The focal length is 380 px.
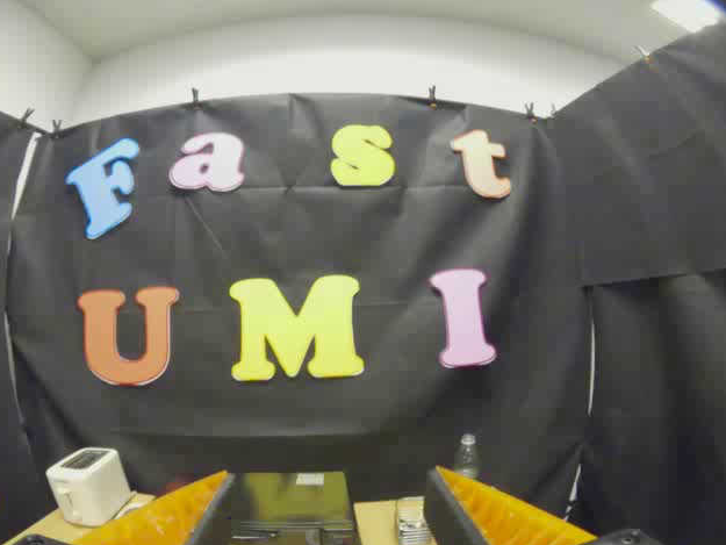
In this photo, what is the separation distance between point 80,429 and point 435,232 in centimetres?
118.3

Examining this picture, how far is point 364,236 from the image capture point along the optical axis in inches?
41.57

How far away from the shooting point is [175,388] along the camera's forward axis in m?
0.852

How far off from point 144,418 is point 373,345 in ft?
2.191

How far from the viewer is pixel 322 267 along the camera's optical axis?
3.324 ft

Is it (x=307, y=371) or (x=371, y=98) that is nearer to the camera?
(x=307, y=371)

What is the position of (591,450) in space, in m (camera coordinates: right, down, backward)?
(0.755, 0.586, -0.883)

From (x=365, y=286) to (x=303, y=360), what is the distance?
280 millimetres

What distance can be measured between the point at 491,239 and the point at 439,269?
0.207 meters

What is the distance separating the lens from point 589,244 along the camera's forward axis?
1.054 m

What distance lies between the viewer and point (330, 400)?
906 mm

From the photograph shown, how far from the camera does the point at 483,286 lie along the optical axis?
1.036 metres

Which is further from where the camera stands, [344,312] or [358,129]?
[358,129]

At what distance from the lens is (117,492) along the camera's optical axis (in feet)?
1.936

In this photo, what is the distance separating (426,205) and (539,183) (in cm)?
45.5

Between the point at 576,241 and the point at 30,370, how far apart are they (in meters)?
1.721

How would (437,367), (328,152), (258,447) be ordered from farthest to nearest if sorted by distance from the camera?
(328,152), (437,367), (258,447)

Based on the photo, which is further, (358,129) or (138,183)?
(358,129)

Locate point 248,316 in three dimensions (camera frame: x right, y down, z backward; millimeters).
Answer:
(-301, 127, -939)

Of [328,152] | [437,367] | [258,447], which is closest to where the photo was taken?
[258,447]

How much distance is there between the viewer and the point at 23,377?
63.5 centimetres

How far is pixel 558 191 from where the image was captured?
1.172 meters

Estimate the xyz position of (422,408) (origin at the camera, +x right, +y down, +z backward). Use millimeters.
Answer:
(165, 402, -920)
